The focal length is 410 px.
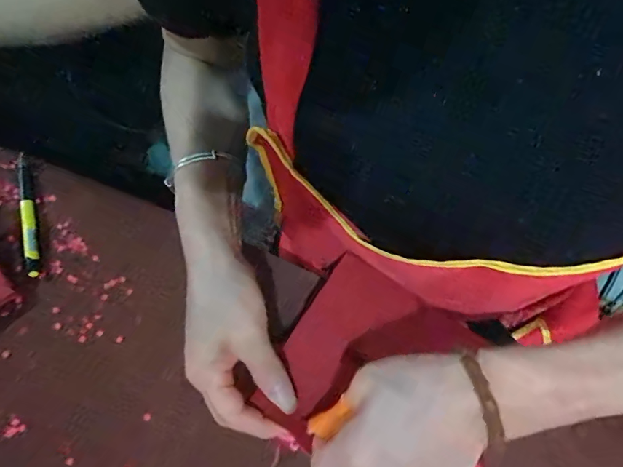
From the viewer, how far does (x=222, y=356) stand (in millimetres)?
247

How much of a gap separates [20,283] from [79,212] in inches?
2.99

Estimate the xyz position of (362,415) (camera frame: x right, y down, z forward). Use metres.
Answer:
(0.027, 0.097, 0.215)

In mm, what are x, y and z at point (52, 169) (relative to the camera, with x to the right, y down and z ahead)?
(-244, -60, 390)

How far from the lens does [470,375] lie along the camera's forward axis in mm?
206

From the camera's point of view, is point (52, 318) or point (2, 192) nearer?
point (52, 318)

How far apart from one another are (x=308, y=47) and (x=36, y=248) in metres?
0.318

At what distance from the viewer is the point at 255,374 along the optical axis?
0.829 ft

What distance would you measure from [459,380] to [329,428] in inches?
3.15

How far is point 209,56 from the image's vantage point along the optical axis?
12.08 inches

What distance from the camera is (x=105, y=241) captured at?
36.9cm

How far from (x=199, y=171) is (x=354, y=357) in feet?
0.560

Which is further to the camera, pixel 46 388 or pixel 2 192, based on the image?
pixel 2 192

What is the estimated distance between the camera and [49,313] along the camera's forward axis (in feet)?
1.119

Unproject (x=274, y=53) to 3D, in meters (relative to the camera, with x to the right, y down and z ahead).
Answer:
(-0.015, -0.076, 0.177)

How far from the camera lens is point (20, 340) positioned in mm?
333

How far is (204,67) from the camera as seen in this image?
12.17 inches

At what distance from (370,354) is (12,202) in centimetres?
35.4

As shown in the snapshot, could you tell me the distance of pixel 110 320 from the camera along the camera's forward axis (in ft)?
1.112

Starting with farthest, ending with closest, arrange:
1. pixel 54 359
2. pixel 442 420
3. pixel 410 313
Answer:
pixel 54 359 → pixel 410 313 → pixel 442 420

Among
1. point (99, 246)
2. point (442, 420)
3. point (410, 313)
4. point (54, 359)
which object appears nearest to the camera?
point (442, 420)

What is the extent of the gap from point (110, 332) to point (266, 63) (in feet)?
0.861

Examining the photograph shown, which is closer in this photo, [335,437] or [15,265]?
[335,437]
